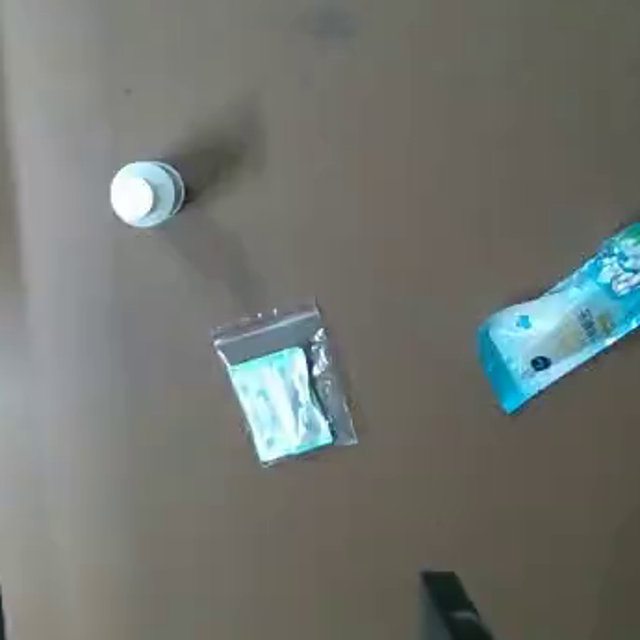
Question: How far past the fingertips, in the pointing direction, is the white bottle at [145, 193]?
Answer: 33.5 centimetres

Question: Sideways and up-down adjustment to point the claw at the white bottle at [145, 193]?
Answer: left: 6.6 centimetres / up: 10.7 centimetres

